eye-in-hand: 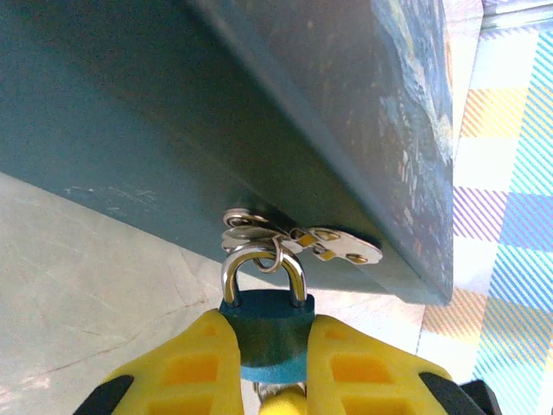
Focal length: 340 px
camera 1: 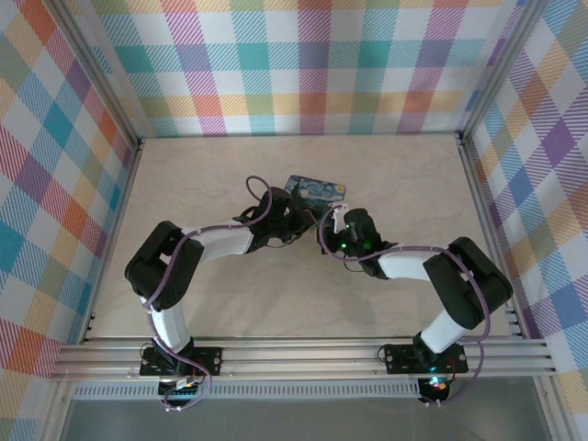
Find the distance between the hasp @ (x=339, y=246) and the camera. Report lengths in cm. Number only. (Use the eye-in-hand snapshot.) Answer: 7.1
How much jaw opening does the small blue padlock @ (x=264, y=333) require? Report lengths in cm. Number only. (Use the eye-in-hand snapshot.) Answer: 2.3
